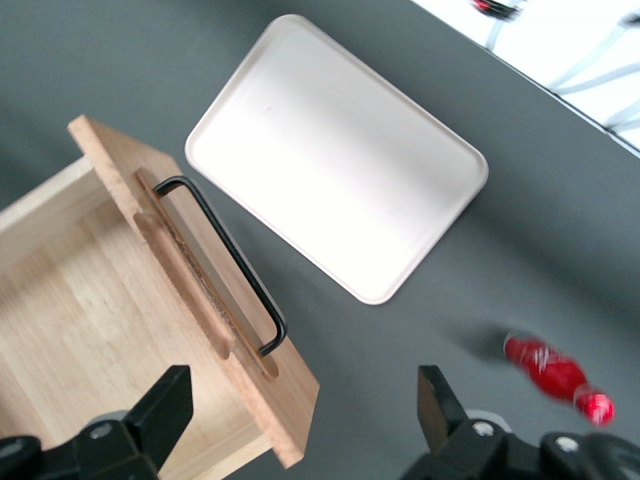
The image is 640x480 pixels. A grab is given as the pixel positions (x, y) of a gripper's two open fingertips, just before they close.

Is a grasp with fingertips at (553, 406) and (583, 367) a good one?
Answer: No

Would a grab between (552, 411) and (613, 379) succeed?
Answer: Yes

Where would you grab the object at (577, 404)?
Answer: [[568, 417], [598, 378]]

